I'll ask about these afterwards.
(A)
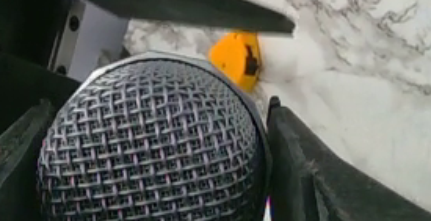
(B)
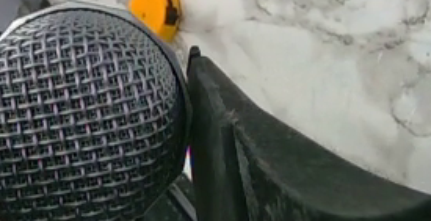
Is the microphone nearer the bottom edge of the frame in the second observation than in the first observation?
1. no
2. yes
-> 1.
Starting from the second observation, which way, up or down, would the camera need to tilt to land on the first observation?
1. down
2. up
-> 2.
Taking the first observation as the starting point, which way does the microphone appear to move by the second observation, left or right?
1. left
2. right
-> 1.
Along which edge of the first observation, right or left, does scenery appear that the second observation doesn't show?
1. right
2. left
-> 2.
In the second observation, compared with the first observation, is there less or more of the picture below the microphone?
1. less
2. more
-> 2.
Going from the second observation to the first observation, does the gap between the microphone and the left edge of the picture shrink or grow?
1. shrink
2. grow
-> 2.
